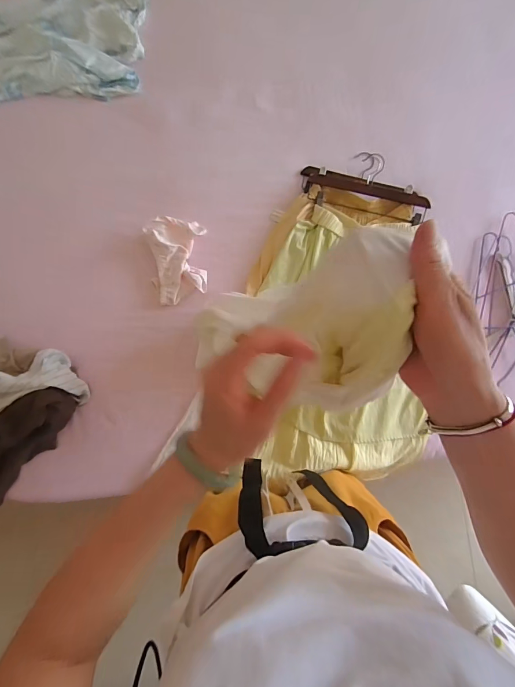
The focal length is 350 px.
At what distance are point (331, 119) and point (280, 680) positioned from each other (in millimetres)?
1090

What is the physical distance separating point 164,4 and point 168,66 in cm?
16.3

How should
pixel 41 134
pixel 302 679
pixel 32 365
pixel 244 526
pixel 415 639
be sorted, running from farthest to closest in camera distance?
pixel 41 134
pixel 32 365
pixel 244 526
pixel 415 639
pixel 302 679

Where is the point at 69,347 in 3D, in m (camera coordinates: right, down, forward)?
(-0.472, 0.009, 0.883)

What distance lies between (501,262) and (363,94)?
56.5 centimetres

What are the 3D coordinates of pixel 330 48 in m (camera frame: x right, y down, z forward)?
(0.189, -0.764, 0.914)

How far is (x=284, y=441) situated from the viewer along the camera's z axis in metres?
0.841

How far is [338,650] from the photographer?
22.5 cm

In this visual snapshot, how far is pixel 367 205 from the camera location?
34.92 inches

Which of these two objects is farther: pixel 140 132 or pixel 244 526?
pixel 140 132

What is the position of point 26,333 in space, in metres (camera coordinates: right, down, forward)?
(-0.577, -0.024, 0.879)

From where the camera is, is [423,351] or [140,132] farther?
[140,132]

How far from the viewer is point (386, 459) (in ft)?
2.768

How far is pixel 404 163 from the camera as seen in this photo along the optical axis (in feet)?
3.125

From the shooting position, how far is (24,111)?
0.934 meters

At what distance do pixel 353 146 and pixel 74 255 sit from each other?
2.567 feet

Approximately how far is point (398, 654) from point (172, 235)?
0.856m

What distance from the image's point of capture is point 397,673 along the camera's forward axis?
8.19 inches

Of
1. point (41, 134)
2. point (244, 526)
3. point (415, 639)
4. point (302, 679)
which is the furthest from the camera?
point (41, 134)

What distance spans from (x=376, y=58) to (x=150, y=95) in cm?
59.7

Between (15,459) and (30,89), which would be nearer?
(15,459)

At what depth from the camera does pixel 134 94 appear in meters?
0.946

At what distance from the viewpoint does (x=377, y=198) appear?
887mm
